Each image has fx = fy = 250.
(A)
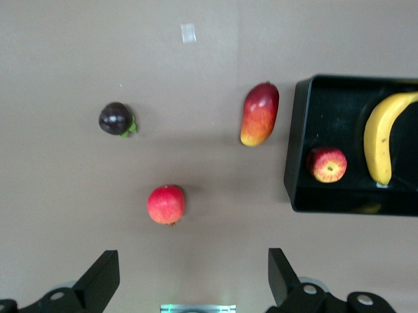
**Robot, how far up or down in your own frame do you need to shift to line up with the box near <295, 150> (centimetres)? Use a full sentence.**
In the tool frame, the up-or-down offset from the tool line to the box near <295, 150> is 5.3 cm up.

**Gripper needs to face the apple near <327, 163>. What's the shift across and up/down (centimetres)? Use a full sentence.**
For a straight-on approach to the apple near <327, 163>, shift the end effector 22.6 cm right and 2.7 cm up.

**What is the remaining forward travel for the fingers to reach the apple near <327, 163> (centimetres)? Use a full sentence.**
For the fingertips to be even with the apple near <327, 163>, the arm must advance 30.8 cm.

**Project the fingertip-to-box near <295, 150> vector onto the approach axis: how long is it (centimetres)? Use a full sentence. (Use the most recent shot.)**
Measured along the approach axis, the fingertips are short of the box near <295, 150> by 30.0 cm.

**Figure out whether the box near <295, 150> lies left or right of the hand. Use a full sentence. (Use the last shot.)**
With respect to the fingers, the box near <295, 150> is located on the right.

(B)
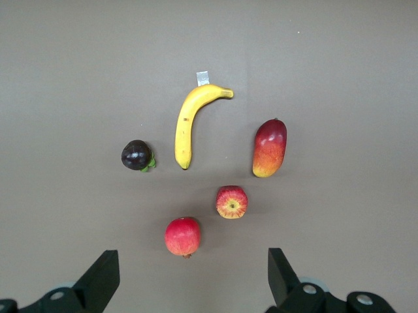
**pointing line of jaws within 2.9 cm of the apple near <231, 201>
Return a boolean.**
False

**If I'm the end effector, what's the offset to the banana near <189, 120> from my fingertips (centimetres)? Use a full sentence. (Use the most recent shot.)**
Getting the fingertips onto the banana near <189, 120> requires moving 3.3 cm left, 10.9 cm up and 35.5 cm forward.

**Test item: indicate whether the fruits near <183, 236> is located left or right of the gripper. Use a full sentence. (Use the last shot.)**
For alignment with the fruits near <183, 236>, the direction of travel is left.

